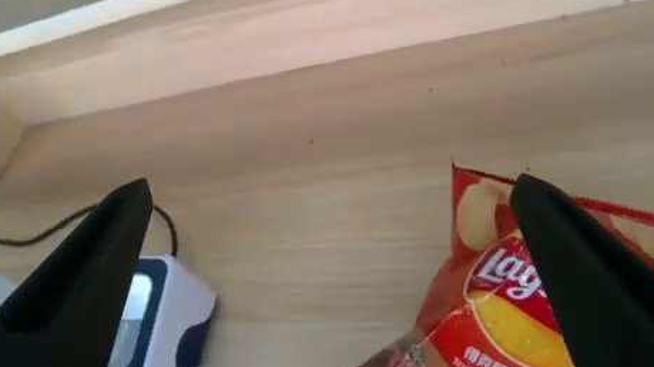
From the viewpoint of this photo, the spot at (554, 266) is 4.1 in away.
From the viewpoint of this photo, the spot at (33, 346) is 2.7 in away.
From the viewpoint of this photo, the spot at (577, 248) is 3.7 in away.
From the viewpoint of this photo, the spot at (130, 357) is 11.5 in away.
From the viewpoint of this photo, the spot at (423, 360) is 9.2 in away.
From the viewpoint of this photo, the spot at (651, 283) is 3.4 in away.
